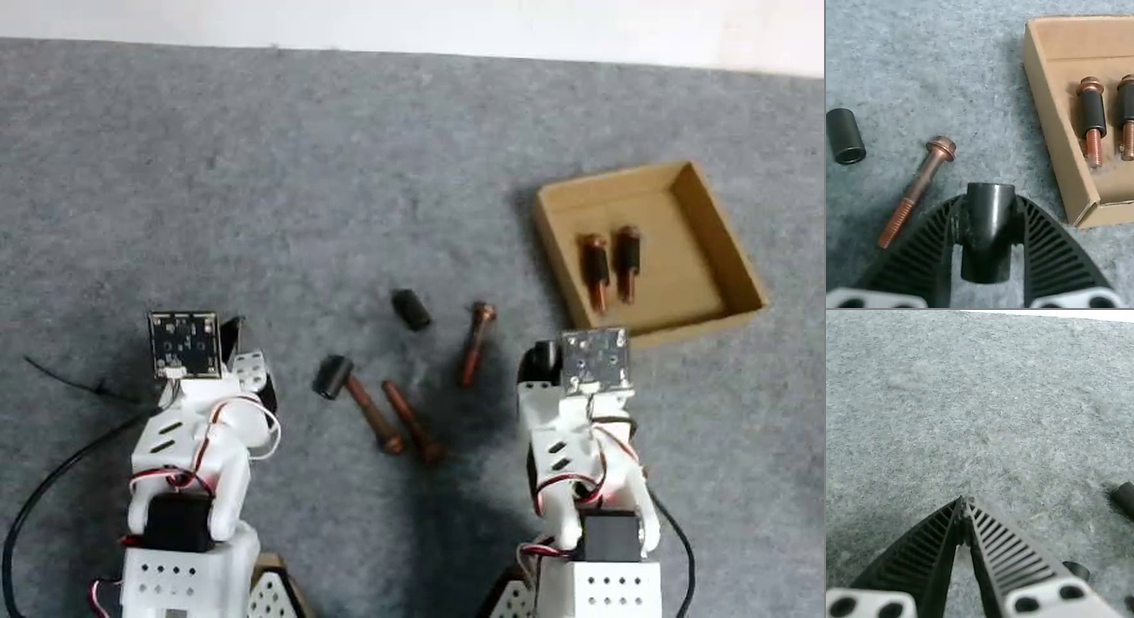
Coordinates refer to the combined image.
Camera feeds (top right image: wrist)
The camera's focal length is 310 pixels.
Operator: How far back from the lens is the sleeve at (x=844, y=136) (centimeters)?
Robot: Close to 18.8 cm.
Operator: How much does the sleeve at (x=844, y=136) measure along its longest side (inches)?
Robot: 1.5 in or so.
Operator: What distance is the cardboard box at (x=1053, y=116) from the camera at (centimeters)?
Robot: 19.4 cm or so.
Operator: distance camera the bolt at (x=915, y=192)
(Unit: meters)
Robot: It's roughly 0.180 m from the lens.
